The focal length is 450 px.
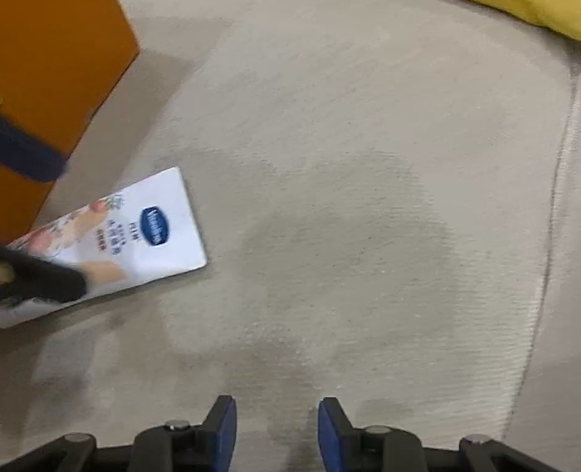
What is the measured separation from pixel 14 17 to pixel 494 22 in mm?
281

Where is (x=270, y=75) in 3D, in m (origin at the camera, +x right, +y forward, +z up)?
(-0.011, 0.248, 0.094)

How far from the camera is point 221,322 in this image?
0.189 meters

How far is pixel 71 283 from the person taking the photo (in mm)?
161

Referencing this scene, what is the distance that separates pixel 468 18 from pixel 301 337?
23.2 cm

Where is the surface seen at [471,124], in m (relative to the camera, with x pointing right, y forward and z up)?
(0.095, 0.216, 0.061)

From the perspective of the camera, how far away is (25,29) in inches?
6.99

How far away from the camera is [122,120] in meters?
0.252

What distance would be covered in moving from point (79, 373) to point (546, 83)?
30.2 cm

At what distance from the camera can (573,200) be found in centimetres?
19.0

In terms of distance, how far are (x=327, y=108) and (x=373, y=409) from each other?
0.153 metres

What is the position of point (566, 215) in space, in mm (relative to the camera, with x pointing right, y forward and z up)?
(135, 188, 15)

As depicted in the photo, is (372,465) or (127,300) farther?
(127,300)

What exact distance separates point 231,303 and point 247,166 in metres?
0.072

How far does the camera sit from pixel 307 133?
22.6 cm

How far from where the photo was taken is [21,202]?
0.701 ft

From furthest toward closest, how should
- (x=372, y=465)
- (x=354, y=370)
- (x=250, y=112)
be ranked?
(x=250, y=112)
(x=354, y=370)
(x=372, y=465)

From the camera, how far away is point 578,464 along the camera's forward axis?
0.115 m

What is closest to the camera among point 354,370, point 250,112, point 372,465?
point 372,465

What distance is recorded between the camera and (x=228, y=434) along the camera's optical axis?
0.332ft

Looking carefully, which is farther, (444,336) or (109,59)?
(109,59)

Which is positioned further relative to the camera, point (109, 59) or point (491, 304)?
point (109, 59)

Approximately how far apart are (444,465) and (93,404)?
0.165m
